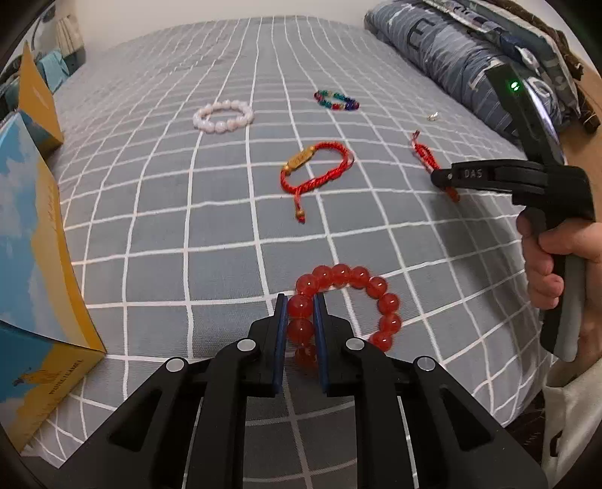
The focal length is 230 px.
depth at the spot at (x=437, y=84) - 532 millimeters
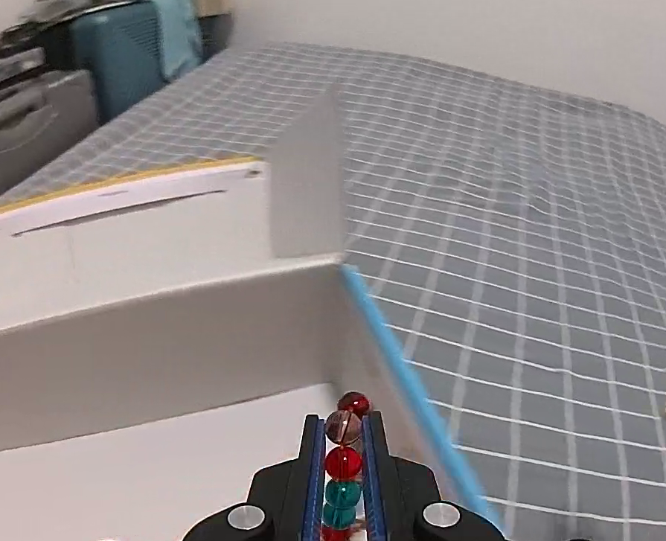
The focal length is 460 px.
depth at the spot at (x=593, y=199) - 709 millimeters
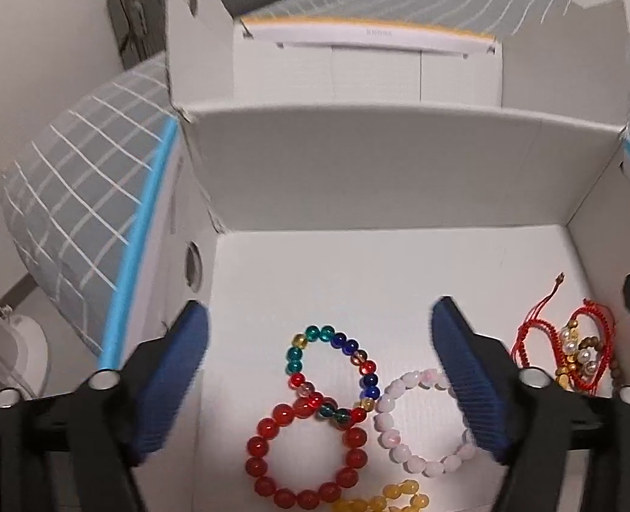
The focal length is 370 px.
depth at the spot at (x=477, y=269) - 282 millimeters
